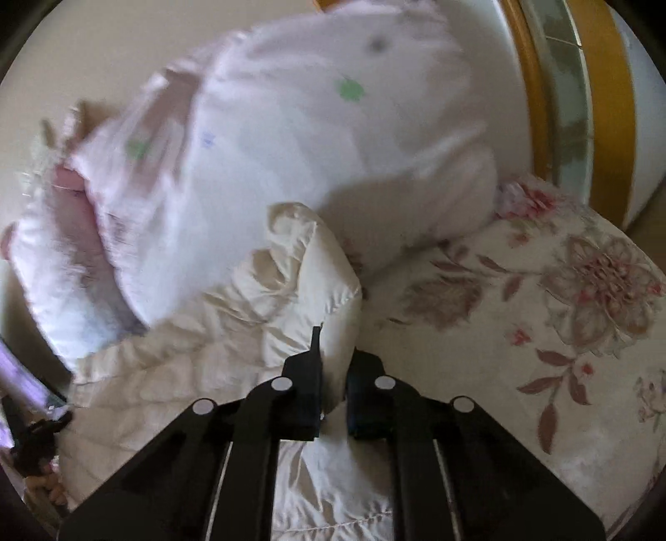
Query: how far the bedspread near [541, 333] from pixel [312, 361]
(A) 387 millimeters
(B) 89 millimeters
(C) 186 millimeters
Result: (C) 186 millimeters
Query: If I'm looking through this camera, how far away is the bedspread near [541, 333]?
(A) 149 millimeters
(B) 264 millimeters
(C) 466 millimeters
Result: (A) 149 millimeters
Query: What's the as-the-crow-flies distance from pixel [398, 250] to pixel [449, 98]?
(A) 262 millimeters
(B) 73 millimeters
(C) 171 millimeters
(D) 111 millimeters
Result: (C) 171 millimeters
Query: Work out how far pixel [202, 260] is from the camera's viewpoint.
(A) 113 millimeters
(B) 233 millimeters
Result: (B) 233 millimeters
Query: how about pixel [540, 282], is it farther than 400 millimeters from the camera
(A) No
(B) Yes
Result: (A) No
